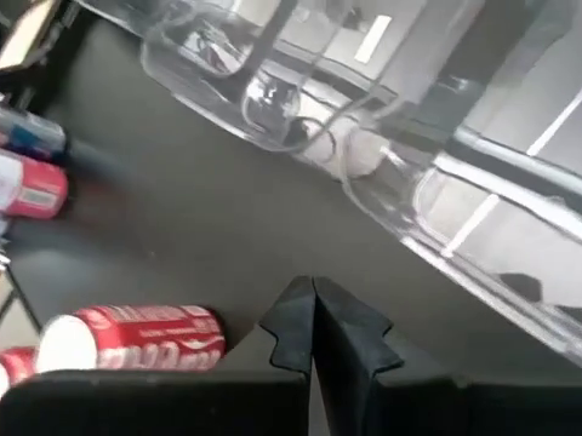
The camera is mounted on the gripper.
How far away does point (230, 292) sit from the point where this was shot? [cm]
33.0 cm

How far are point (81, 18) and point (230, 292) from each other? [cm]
43.8 cm

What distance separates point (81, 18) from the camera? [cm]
50.8 cm

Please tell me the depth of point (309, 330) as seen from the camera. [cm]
7.3 cm

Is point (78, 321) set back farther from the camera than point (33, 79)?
Nope

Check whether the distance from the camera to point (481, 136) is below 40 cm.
Yep

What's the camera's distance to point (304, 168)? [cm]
31.9 cm

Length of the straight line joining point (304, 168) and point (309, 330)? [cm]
25.4 cm

